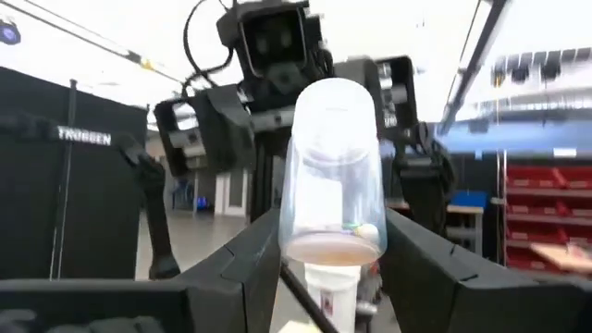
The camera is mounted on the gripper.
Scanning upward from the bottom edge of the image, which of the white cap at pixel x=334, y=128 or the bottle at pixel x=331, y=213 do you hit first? the bottle
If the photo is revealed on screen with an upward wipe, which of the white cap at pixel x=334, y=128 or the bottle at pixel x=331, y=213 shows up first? the bottle
